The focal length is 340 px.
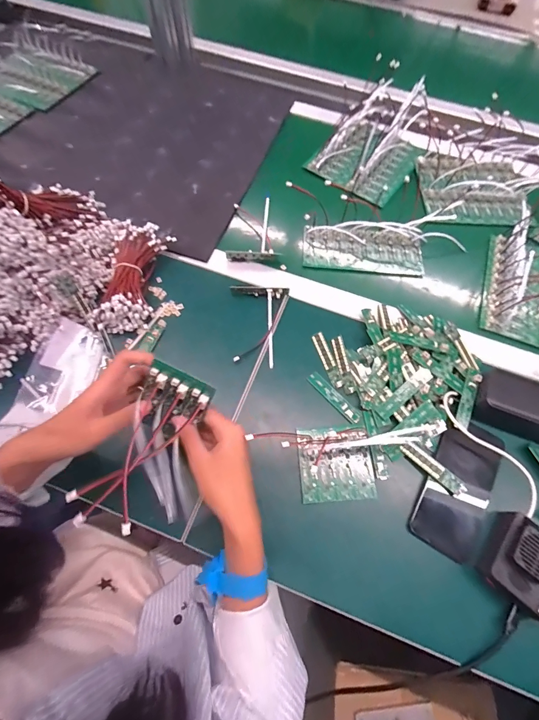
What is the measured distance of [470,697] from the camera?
60.1 cm

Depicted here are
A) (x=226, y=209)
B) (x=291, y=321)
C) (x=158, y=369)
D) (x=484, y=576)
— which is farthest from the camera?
(x=226, y=209)

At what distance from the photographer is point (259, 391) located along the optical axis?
0.458 meters

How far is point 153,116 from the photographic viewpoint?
66.6 centimetres

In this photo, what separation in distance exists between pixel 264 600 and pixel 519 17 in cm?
143.7

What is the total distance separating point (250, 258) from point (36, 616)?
46.8 cm

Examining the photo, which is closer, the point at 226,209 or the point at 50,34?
the point at 226,209

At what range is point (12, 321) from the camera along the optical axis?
1.400 feet

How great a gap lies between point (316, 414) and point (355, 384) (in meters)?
0.068

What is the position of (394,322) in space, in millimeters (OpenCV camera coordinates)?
(180, -54, 475)

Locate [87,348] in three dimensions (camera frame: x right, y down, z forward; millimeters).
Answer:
(-246, -17, 464)

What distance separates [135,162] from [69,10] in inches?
25.63

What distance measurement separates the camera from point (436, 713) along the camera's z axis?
23.99 inches

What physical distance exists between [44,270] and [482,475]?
0.595 m

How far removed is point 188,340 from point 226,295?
90 millimetres

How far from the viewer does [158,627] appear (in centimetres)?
41.0

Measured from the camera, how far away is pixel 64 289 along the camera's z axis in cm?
44.9

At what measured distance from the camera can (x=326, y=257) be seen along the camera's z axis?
54.7 cm

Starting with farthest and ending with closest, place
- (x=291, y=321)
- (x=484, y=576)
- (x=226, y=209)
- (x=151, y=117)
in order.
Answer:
(x=151, y=117) > (x=226, y=209) > (x=291, y=321) > (x=484, y=576)

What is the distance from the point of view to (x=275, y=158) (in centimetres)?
62.4

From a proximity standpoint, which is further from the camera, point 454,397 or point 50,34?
point 50,34

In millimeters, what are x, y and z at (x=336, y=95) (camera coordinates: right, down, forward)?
(140, -550, 671)

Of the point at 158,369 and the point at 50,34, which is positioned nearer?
the point at 158,369
